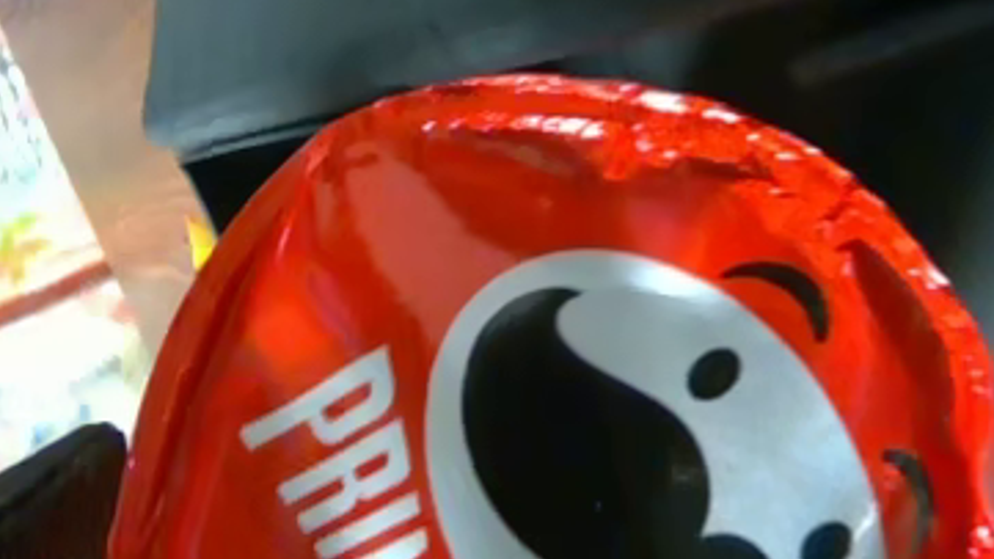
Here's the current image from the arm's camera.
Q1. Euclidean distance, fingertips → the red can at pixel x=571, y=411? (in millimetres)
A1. 21 millimetres

